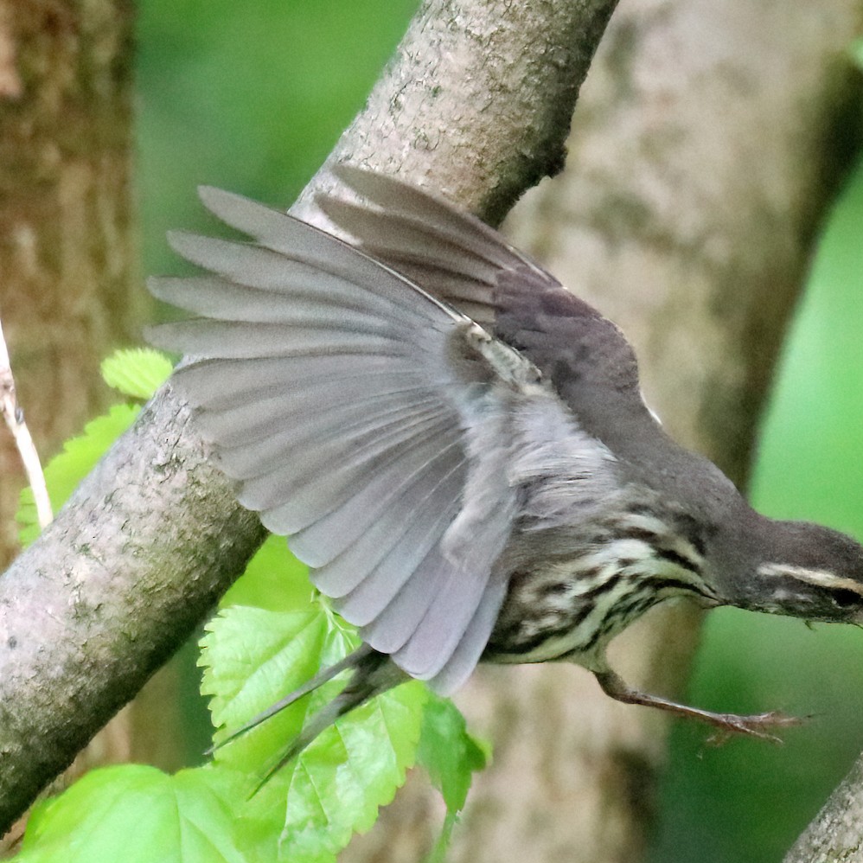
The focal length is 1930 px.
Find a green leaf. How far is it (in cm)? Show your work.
Location: (334, 757)
Edge pixels: (247, 608), (357, 830)
Size in the image = √((357 − 247)² + (830 − 608)²) = 248 px
Physical size ≈ 4.4 cm
Depth = focal length × physical size ÷ size in the image = 1930 × 4.4 ÷ 248 = 34.2 cm
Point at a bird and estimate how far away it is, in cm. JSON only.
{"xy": [466, 450], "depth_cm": 33.9}
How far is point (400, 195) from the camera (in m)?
0.338
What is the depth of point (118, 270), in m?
0.483
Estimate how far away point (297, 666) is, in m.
0.347
